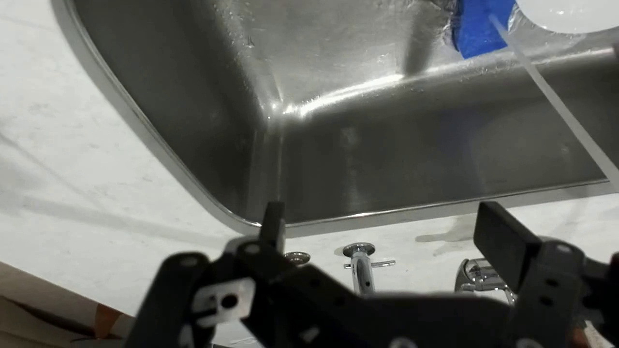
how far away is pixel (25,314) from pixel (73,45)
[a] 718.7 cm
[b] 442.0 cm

[b] 442.0 cm

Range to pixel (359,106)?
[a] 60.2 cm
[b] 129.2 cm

[a] 60.2 cm

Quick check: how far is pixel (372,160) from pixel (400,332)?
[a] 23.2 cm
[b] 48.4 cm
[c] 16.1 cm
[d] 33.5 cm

[b] 48.4 cm

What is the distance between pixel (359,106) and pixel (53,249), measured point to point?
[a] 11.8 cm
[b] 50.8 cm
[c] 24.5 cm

[b] 50.8 cm

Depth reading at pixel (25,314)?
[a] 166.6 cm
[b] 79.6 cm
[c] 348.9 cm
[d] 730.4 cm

[c] 348.9 cm

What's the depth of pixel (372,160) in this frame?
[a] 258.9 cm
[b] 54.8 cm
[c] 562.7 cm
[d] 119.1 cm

[b] 54.8 cm

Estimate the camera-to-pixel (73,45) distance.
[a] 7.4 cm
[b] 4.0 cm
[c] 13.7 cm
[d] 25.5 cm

[d] 25.5 cm

